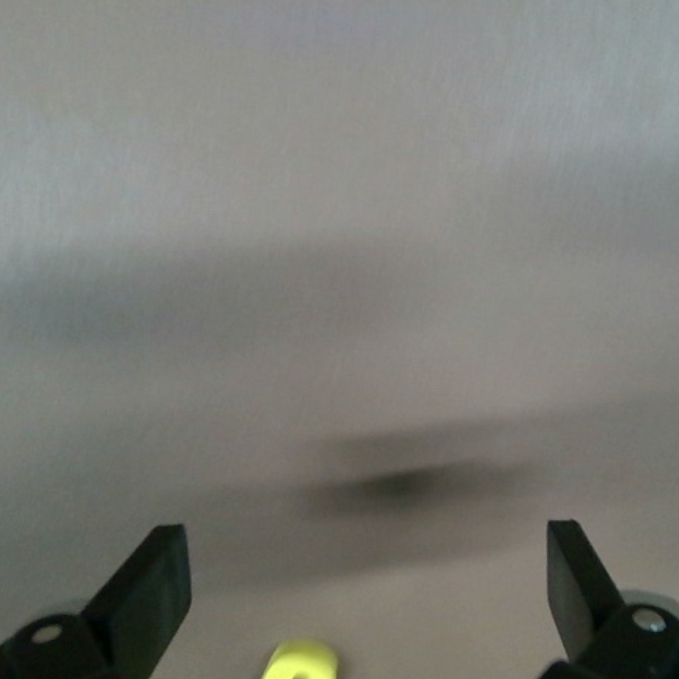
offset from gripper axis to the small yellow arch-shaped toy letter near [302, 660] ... Left by 25 mm, down by 63 mm.
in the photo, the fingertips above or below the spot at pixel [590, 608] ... Above.
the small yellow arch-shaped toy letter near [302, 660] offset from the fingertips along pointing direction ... 32 mm.
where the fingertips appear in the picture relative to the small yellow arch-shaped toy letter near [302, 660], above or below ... Above.
